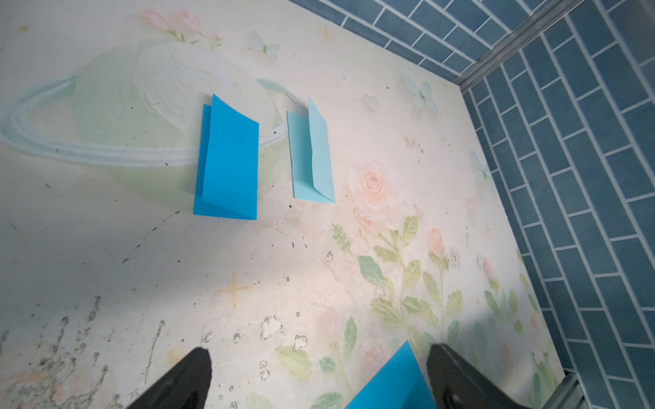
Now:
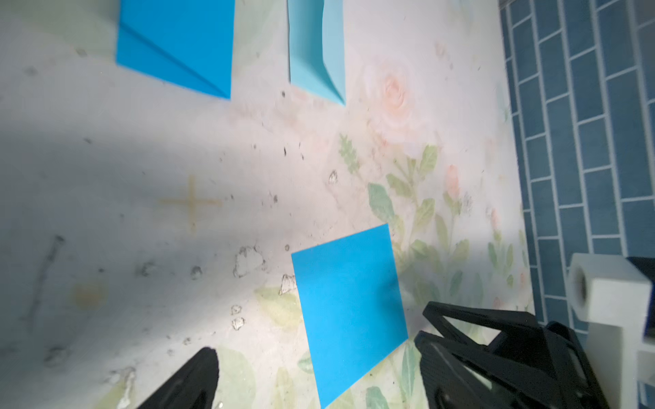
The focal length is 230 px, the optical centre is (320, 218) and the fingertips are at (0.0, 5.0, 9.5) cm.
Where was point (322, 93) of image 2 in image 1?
[317, 199]
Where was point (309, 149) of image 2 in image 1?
[310, 239]
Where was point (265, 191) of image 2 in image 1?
[280, 274]
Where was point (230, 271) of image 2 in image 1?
[258, 335]
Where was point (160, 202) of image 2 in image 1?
[215, 292]
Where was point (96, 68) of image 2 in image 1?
[184, 219]
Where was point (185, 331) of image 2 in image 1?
[230, 381]
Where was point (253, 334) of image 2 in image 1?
[275, 383]
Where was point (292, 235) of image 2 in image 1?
[301, 304]
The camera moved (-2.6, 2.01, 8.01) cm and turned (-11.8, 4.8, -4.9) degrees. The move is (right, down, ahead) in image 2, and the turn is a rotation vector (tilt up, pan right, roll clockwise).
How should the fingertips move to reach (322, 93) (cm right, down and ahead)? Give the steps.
Same point in image 1: (317, 199)
Lens distortion: small, but non-square pixels can throw off triangulation
Depth by eye ≈ 20.8 cm
Right of the camera ≈ 0.2 cm
Down from the camera ≈ -10.7 cm
Offset = (right, down, depth) − fingertips = (0.2, -10.7, 20.8) − (0.0, 5.0, 9.5) = (0.2, -15.7, 11.3) cm
If I closed now, would that point be between the fingertips? no
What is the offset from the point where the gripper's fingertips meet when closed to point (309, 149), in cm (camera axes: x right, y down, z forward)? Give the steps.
Same point in image 1: (310, 239)
Lens distortion: small, but non-square pixels can throw off triangulation
Depth by eye ≈ 19.6 cm
Right of the camera ≈ -0.9 cm
Down from the camera ≈ -5.5 cm
Offset = (right, down, depth) − fingertips = (-0.9, -5.5, 19.6) − (0.0, 5.0, 9.5) = (-0.9, -10.5, 10.1) cm
If I closed now, would that point be between the fingertips? no
